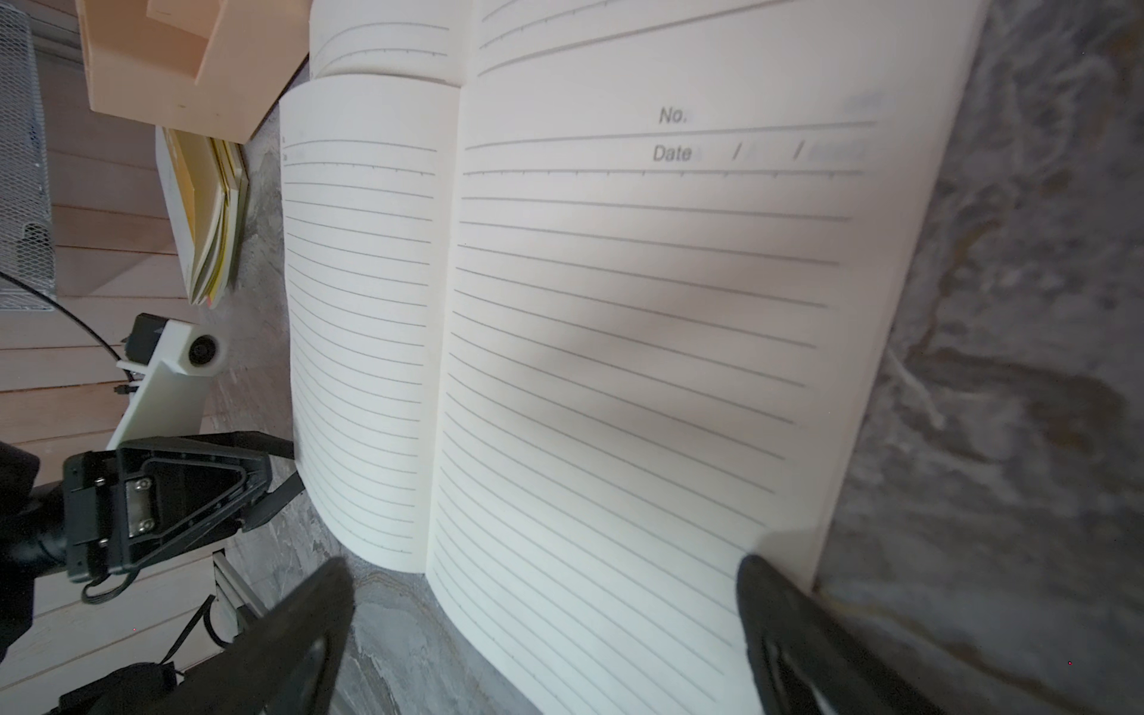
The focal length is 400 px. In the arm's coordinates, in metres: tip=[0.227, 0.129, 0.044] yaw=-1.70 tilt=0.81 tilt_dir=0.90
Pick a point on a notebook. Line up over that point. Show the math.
Notebook: pixel (618, 342)
Where the gripper would land: (630, 523)
Gap right in the image ≈ -0.004 m
Gap up in the image ≈ 0.052 m
Image right, in the arm's axes = (cos(yaw), sin(yaw)) = (cos(-1.70), sin(-1.70)) = (-0.129, -0.992)
Image up, in the arm's axes = (-sin(yaw), cos(yaw)) = (0.992, -0.129)
Move = gap right * image right + gap up * image up = -0.004 * (-0.129, -0.992) + 0.052 * (0.992, -0.129) = (0.052, -0.003) m
New position = tip + move = (0.227, 0.129) + (0.052, -0.003) = (0.279, 0.126) m
Length of the move = sqrt(0.052^2 + (-0.003)^2) = 0.052 m
Lined up before the move (within 0.02 m)? 0.052 >= 0.02, so no
